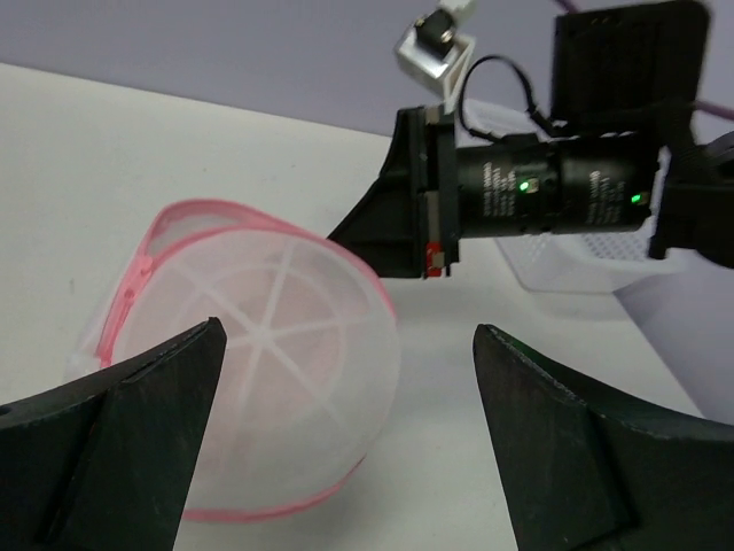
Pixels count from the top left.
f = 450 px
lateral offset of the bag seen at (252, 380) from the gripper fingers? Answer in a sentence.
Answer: I'd say 0.051m left.
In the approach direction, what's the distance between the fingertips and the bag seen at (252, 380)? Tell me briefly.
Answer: 0.023m or so.
